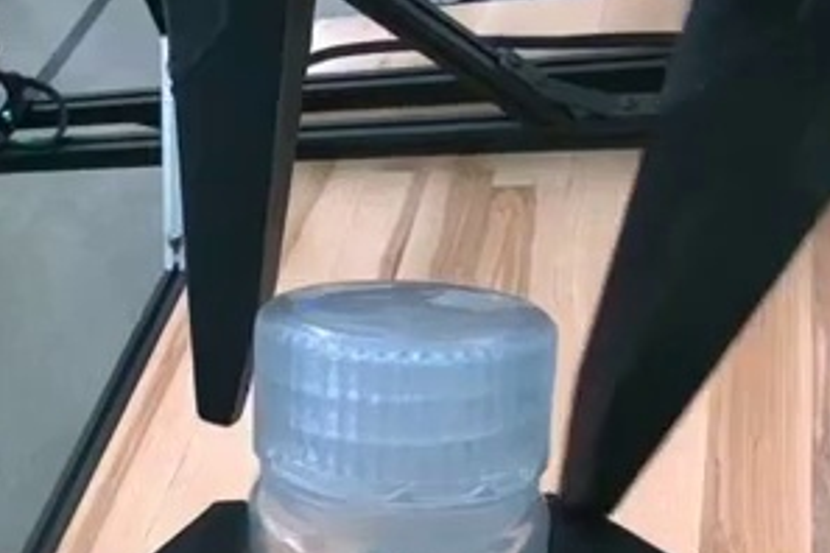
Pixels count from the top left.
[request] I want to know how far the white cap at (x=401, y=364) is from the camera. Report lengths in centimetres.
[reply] 8.5cm from the camera.
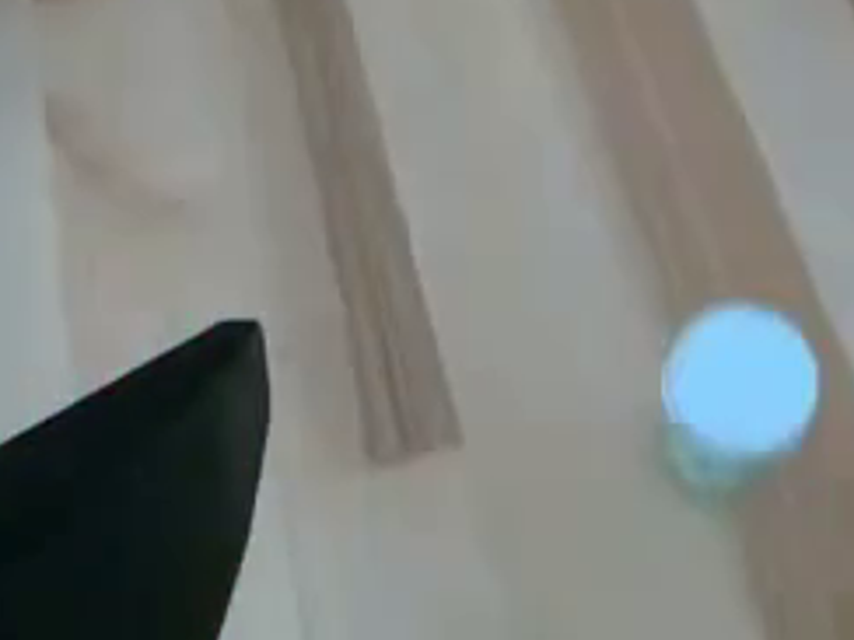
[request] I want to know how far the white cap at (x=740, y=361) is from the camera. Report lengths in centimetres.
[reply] 20.0cm from the camera.
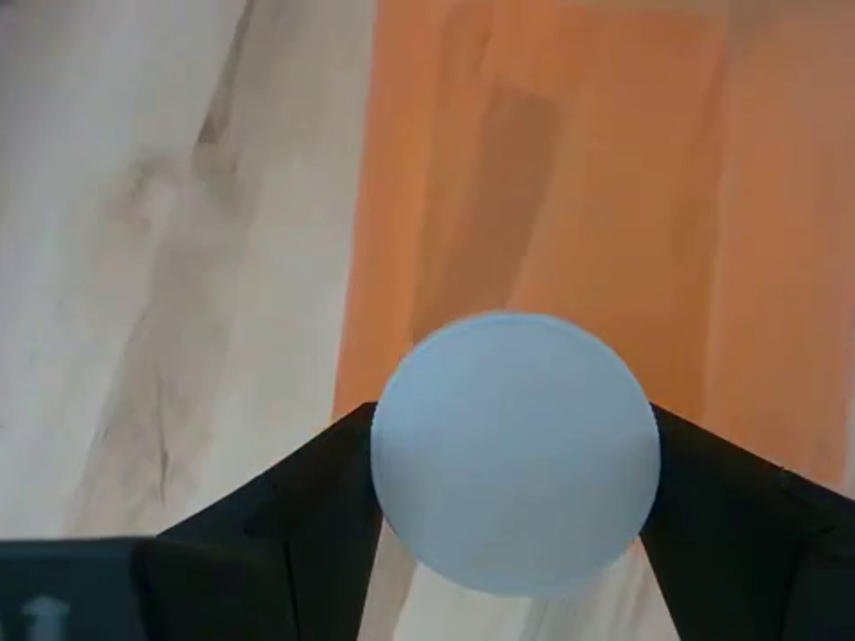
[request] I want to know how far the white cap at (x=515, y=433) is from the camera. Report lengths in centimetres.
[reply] 8.6cm from the camera.
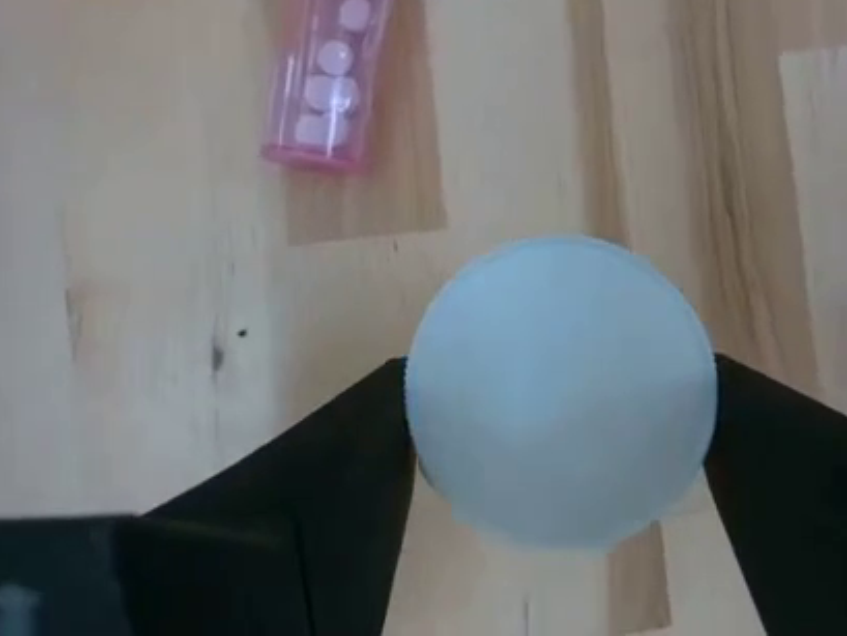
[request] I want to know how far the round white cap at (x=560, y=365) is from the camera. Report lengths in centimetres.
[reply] 9.3cm from the camera.
